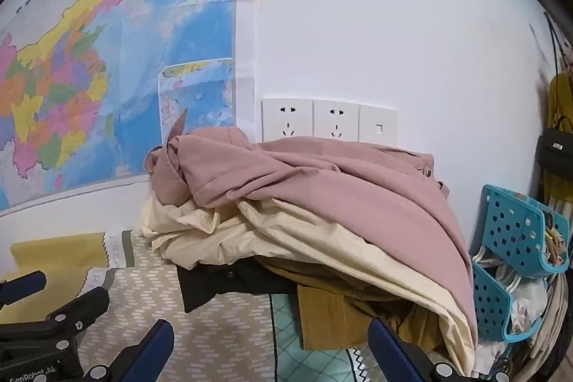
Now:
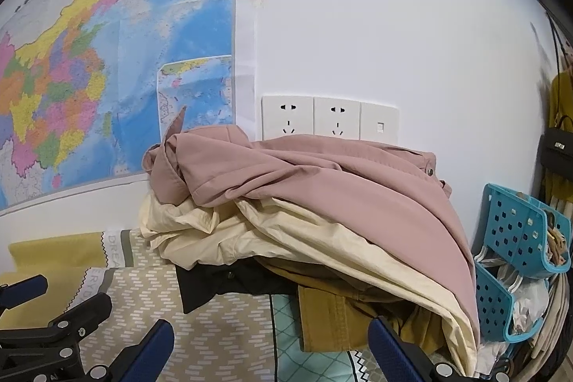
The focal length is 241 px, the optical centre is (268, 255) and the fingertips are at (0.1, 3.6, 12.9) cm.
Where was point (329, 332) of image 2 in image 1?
[328, 330]
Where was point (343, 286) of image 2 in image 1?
[342, 285]
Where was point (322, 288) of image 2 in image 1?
[322, 287]
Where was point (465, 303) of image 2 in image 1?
[463, 302]
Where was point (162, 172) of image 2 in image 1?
[163, 173]
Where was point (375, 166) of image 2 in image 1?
[373, 168]
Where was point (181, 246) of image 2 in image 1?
[182, 246]
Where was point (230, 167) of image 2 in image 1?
[231, 168]
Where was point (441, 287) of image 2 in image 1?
[438, 286]
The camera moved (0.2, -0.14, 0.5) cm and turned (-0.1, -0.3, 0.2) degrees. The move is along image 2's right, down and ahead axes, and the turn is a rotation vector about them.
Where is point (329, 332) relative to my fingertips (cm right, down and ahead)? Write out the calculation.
Match in image 1: (328, 330)
Lens distortion: small
Without the rotation = (328, 330) rotated by (0.1, 0.3, -0.2) degrees = (330, 329)
Shift in y = 329 - 332 = -3 px, too small to triangulate
Depth by eye ~ 25.2 cm
Right of the camera ~ 6.7 cm
Down from the camera ~ 8.6 cm
Offset = (right, down, depth) - fingertips = (6.7, 8.6, 25.2) - (0.1, 3.6, 12.9) = (6.6, 5.0, 12.3) cm
Would the fingertips close on that exact spot? no
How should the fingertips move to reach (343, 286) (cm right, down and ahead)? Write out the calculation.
Match in image 1: (342, 285)
Lens distortion: small
Without the rotation = (342, 285) rotated by (0.1, 0.3, -0.2) degrees = (343, 284)
Shift in y = 284 - 286 = -2 px, too small to triangulate
Depth by eye ~ 25.2 cm
Right of the camera ~ 8.1 cm
Down from the camera ~ 3.4 cm
Offset = (right, down, depth) - fingertips = (8.1, 3.4, 25.2) - (0.1, 3.6, 12.9) = (8.0, -0.2, 12.3) cm
Would the fingertips close on that exact spot? no
